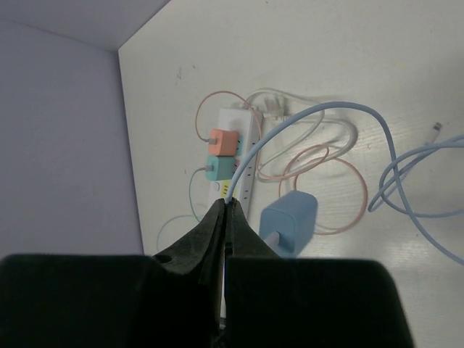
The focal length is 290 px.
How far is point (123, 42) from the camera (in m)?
0.77
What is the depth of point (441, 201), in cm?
32.9
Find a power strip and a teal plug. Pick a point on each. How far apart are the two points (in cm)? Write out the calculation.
Power strip: pixel (239, 119), depth ≈ 48.4 cm
Teal plug: pixel (220, 166), depth ≈ 47.0 cm
Offset in the image plane ≈ 8.5 cm
Depth offset = 48.4 − 47.0 = 1.4 cm
Total distance = √(offset in the image plane² + depth offset²) = √(8.5² + 1.4²) = 8.6 cm
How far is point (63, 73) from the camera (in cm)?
69.8
